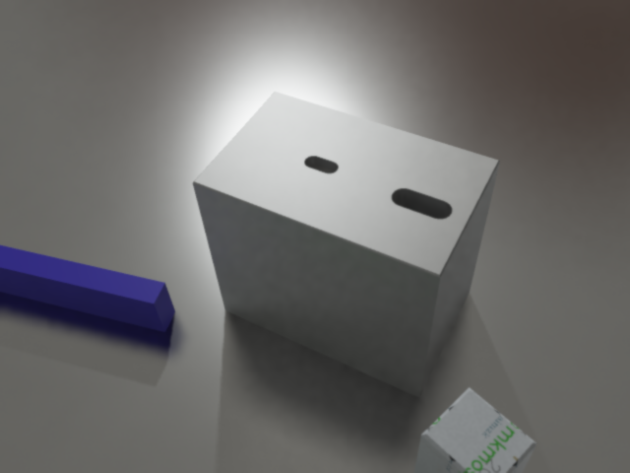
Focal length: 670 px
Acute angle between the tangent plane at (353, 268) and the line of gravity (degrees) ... 0
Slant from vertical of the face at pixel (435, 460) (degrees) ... 0
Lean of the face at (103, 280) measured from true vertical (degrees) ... 90
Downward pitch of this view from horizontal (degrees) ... 50
